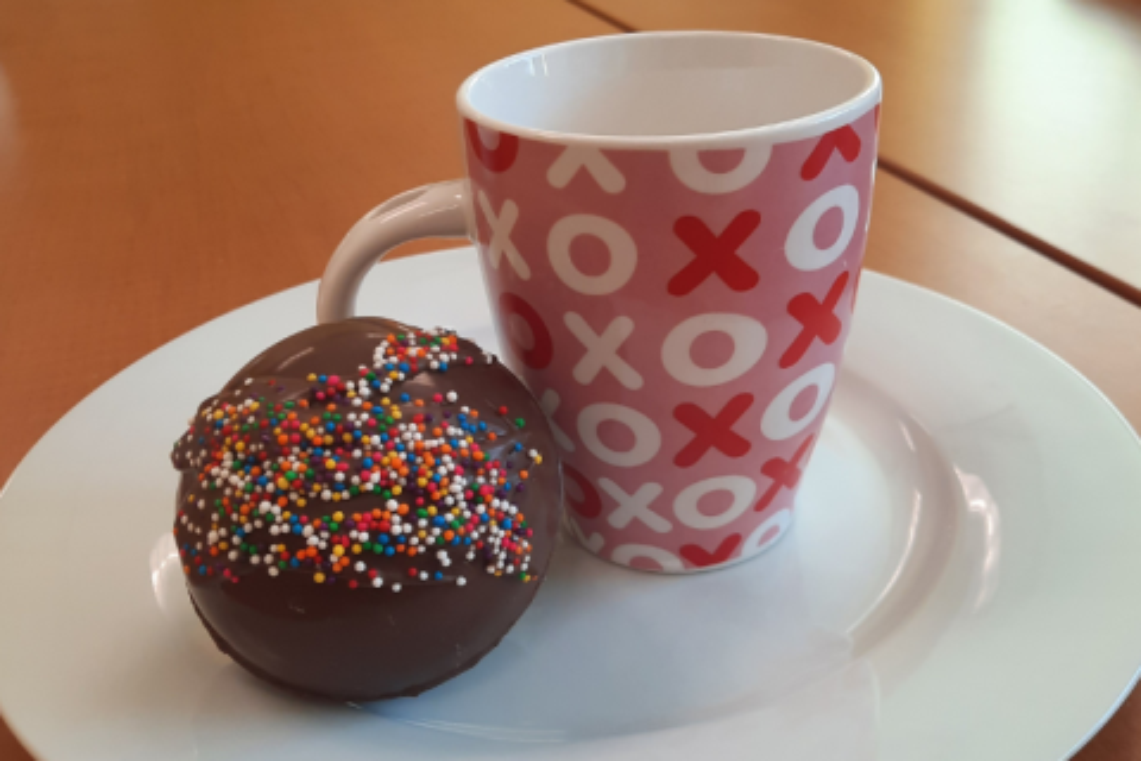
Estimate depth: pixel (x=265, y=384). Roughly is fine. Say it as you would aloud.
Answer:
eleven inches
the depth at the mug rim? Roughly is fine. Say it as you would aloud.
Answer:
ten inches
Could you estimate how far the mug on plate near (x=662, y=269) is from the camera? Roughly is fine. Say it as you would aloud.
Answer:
eleven inches
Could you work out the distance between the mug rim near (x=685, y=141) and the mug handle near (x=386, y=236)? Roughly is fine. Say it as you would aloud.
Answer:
three inches
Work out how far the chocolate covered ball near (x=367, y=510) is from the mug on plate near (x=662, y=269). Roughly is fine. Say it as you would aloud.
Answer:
three inches
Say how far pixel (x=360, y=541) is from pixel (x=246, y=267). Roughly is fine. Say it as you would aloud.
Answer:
eight inches
